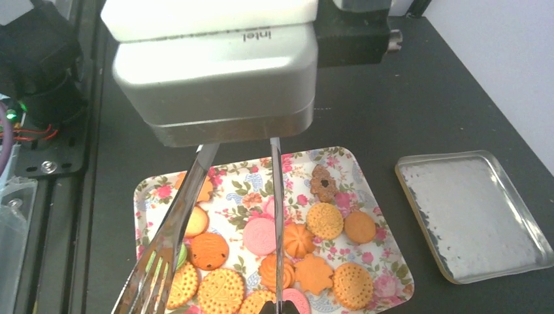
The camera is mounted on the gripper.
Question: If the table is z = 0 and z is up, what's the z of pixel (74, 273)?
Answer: 0.000 m

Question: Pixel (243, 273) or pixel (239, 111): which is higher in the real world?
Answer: pixel (239, 111)

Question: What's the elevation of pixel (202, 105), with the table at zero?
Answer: 0.291 m

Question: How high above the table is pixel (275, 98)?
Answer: 0.295 m

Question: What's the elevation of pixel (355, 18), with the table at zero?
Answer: 0.308 m

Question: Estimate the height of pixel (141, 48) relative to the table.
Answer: 0.299 m

